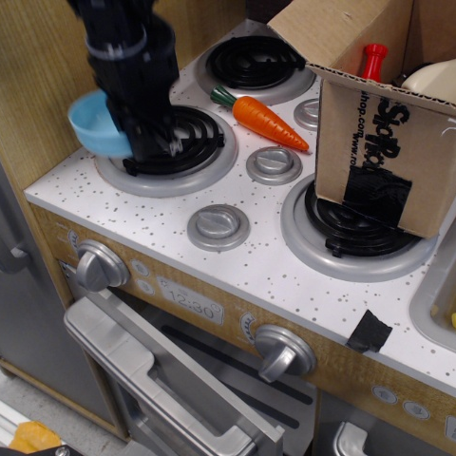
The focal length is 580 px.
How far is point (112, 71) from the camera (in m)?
0.391
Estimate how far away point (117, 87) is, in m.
0.404
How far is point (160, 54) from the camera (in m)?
0.399
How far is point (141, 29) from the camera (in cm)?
38.5
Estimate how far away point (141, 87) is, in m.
0.406
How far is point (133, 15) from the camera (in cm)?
36.7
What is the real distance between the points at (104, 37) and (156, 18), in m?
0.044
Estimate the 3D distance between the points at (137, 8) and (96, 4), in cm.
2.4
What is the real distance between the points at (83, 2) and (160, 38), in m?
0.056
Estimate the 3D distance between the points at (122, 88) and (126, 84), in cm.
0.6
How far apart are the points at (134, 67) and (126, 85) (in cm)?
1.4
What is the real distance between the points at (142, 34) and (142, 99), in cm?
4.7
